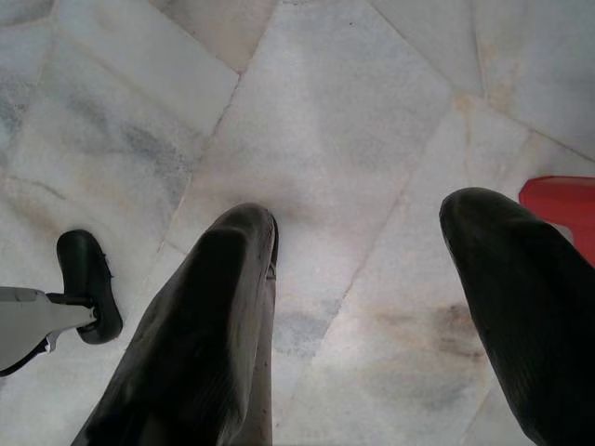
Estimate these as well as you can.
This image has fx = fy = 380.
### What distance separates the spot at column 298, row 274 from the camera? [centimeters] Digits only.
62.5

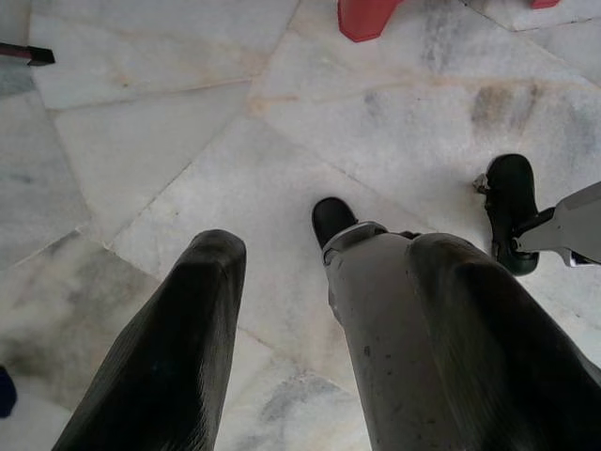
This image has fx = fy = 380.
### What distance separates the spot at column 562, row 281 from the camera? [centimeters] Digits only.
62.9

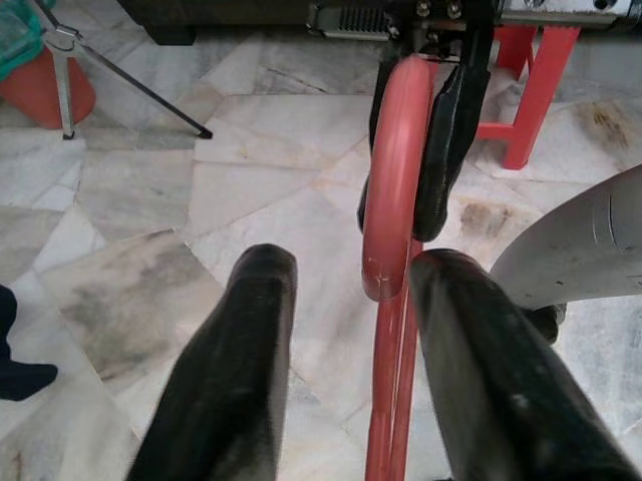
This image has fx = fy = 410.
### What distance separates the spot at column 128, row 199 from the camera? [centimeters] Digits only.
100.7

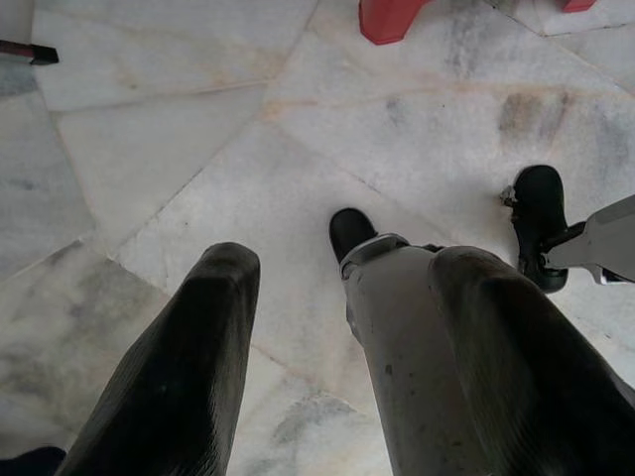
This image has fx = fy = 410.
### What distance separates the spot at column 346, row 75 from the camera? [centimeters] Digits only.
59.9

